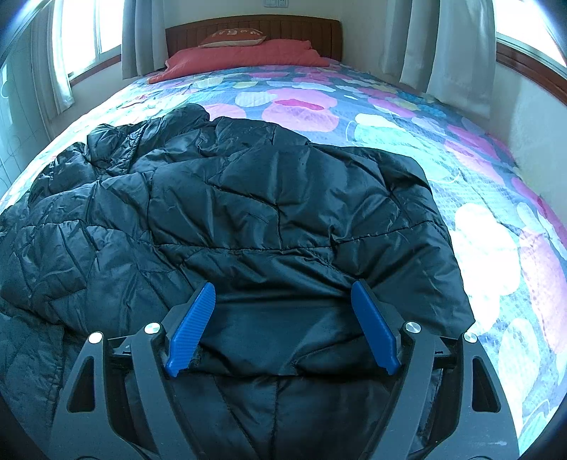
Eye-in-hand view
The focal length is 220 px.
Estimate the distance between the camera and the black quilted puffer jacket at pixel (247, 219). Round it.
About 0.13 m
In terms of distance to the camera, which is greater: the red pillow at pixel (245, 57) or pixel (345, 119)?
The red pillow at pixel (245, 57)
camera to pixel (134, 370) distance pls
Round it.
About 0.04 m
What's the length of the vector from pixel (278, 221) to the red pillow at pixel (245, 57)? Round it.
About 1.13 m
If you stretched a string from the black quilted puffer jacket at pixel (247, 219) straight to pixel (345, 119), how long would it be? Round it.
About 0.27 m
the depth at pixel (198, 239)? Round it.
About 0.12 m
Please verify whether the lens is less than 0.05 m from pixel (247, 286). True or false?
False
